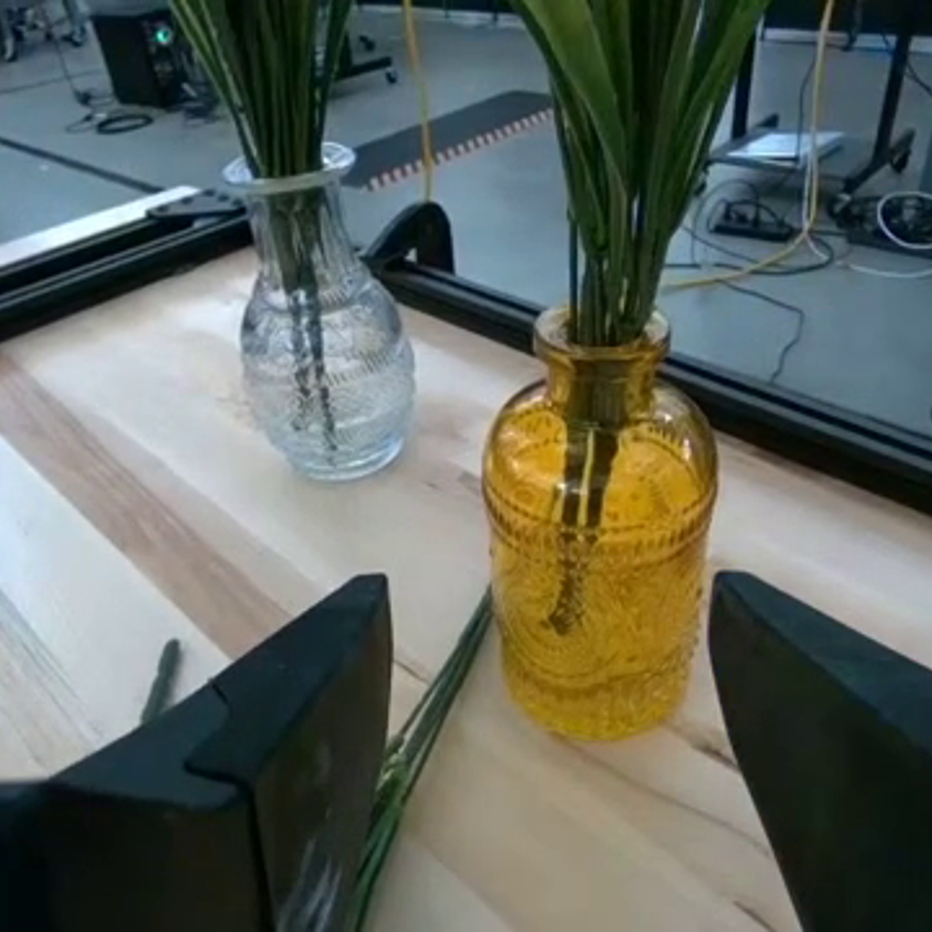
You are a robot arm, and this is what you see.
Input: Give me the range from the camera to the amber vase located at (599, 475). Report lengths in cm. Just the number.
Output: 21.1
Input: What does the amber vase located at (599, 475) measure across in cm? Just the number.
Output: 5.8
